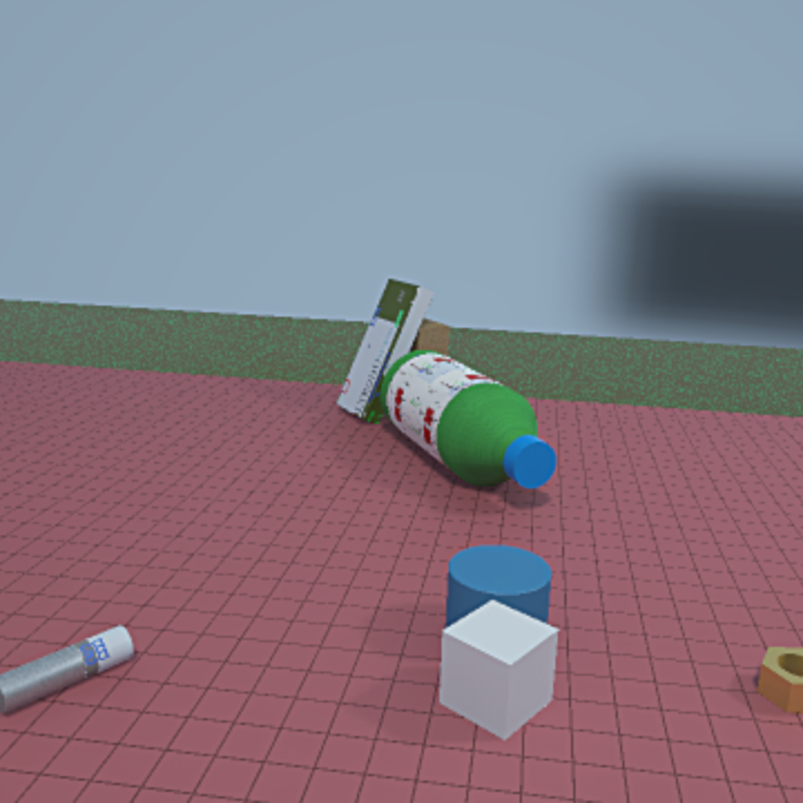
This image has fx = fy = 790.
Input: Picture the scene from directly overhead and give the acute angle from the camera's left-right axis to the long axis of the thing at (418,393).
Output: about 68 deg
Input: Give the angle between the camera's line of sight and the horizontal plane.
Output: about 16 deg
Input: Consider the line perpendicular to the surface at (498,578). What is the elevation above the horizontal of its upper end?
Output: about 90 deg
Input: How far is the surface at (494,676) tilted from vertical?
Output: about 0 deg
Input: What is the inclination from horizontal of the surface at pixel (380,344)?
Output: about 65 deg
